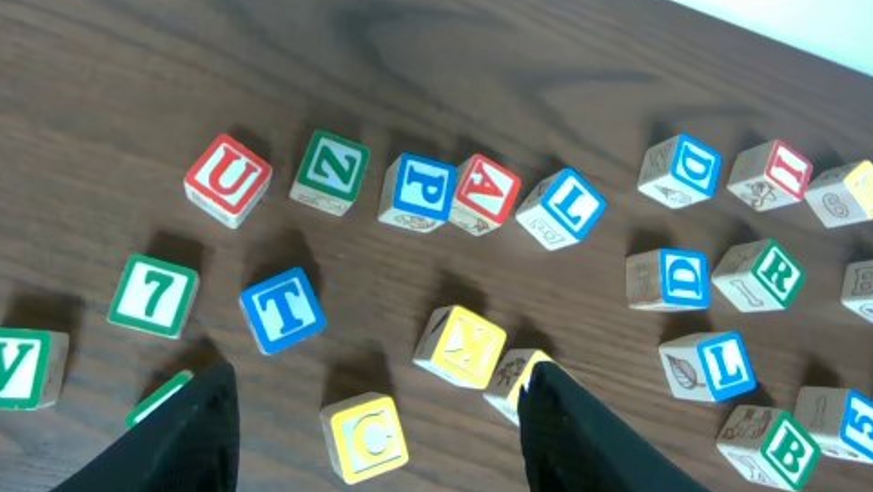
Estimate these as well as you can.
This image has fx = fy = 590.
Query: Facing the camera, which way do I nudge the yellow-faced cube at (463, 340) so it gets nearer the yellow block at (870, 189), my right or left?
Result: left
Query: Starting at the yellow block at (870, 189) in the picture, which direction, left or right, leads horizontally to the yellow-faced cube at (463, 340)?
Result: left
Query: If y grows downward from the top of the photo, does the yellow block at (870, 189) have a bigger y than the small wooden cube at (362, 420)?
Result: no
